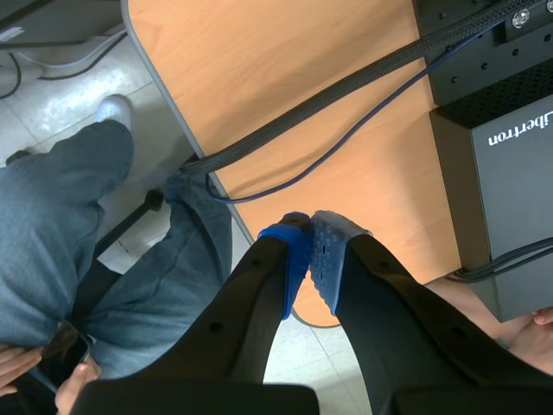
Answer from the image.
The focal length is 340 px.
I'd like the distance from the camera to pixel (19, 359). Give it in cm. Number only. Answer: 60.1
Estimate the distance from the camera to pixel (442, 194). Give it in cm. Number only. Answer: 39.5
Estimate the camera's range to pixel (258, 162). Give it in cm. Number only. Answer: 36.2
What's the length of the vector from pixel (258, 162) to pixel (188, 300), in cm? Number only. Answer: 53.5
Depth reading at pixel (360, 277), in cm? Number only. Answer: 9.4
what depth is pixel (143, 331) at
Give it in cm. Number only. Answer: 72.9
Looking at this photo, would you say pixel (68, 90) is nearer to the camera than pixel (188, 300)? (yes/no) Answer: no
Calculate the distance from pixel (442, 194) to pixel (68, 90). Give it in cm. Number only. Answer: 105.8
